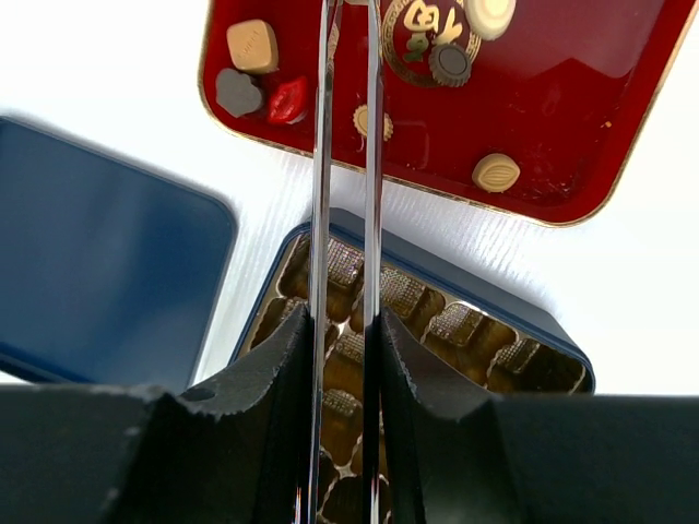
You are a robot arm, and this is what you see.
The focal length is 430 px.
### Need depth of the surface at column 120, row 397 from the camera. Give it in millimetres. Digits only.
34

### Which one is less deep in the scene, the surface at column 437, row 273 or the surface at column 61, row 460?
surface at column 61, row 460

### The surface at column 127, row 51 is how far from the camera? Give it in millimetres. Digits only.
256

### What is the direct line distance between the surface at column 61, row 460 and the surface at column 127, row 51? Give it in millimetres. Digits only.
289

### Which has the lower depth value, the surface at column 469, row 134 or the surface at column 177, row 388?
surface at column 469, row 134

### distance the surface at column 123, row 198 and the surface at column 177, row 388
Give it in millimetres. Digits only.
143

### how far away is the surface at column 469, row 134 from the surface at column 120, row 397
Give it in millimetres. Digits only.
246

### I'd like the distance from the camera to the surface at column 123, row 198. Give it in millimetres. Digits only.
282

